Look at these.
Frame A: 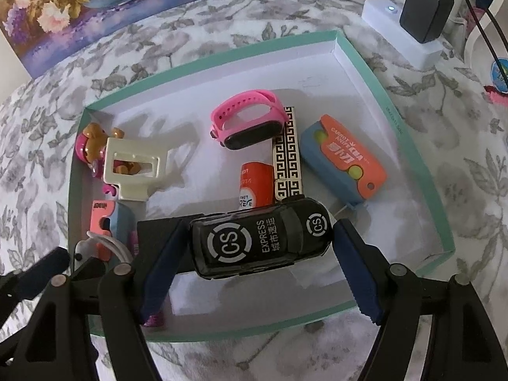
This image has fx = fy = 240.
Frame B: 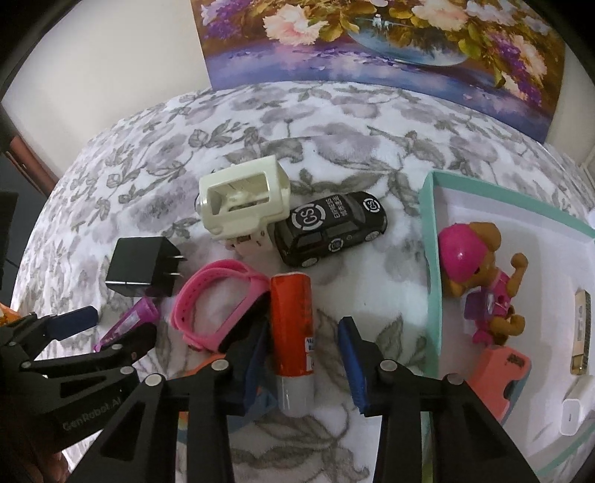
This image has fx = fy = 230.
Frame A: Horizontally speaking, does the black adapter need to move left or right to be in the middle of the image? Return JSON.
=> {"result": "left"}
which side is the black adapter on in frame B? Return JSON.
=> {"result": "left"}
